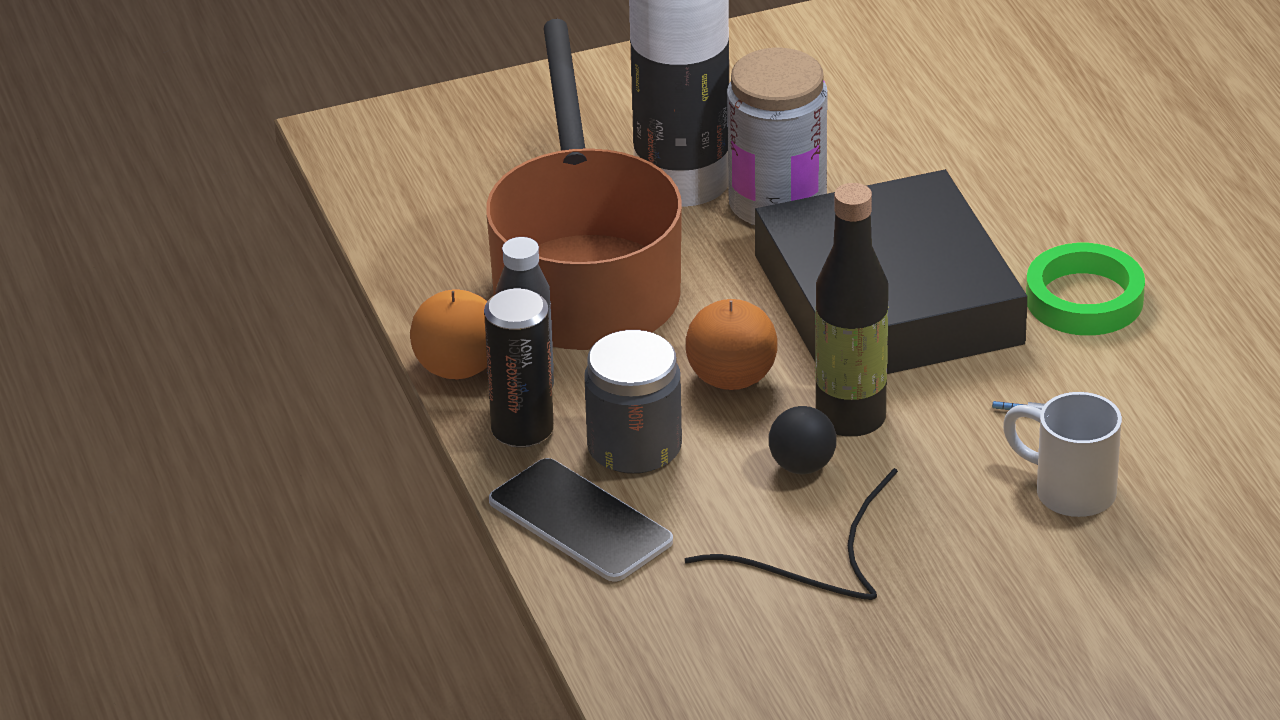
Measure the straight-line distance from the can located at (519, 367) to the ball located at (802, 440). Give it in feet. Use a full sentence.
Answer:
Measured point to point, the can located at (519, 367) and the ball located at (802, 440) are 0.8 ft apart.
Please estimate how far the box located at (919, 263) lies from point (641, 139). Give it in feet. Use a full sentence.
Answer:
Taking depth into account, the box located at (919, 263) and point (641, 139) are 1.0 ft apart.
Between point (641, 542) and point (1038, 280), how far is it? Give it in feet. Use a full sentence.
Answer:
In the real scene, point (1038, 280) and point (641, 542) are separated by 1.6 ft, point to point.
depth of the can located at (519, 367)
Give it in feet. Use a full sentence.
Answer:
The picture puts the can located at (519, 367) at a depth of 11.1 ft.
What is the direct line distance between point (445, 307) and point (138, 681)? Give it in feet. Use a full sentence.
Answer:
From point (445, 307) to point (138, 681) it is 4.0 ft.
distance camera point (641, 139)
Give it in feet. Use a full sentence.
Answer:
The range from the camera to point (641, 139) is 12.1 ft.
